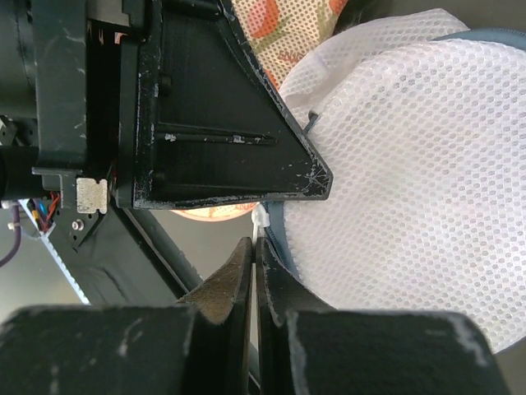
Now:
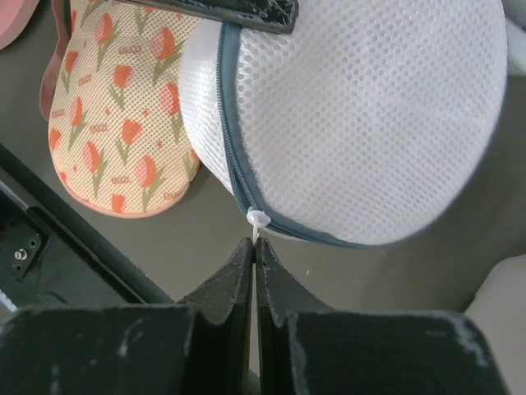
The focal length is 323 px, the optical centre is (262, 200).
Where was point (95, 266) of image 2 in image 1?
[148, 252]
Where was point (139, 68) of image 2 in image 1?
hidden
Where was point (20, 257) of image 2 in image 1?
[77, 227]
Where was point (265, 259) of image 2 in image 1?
on the gripper
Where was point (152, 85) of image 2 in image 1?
hidden
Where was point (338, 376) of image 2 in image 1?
on the gripper
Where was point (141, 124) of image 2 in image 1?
hidden
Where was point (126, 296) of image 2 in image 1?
[176, 291]
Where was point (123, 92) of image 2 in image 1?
hidden
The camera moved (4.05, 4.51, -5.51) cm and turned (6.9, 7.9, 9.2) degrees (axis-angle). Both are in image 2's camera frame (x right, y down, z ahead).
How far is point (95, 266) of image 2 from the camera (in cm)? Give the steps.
In image 1: (148, 252)
Lens distortion: small
With the camera's turn undone = (148, 252) rotated by (-6.9, -7.9, -9.2) degrees = (105, 321)
Disparity in y = 321 - 266 = 55 px
Pixels from centre = 321 - 200 = 121 px
Depth = (focal length × move down - pixels from centre × move ahead) / disparity = (323 × 4.51 - 121 × (-5.51)) / 55 = (1456.73 - (-666.71)) / 55 = 2123.44 / 55 = 38.6 cm
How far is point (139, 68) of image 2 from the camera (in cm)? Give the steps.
In image 1: hidden, so can't triangulate
Estimated depth ≈ 29.3 cm
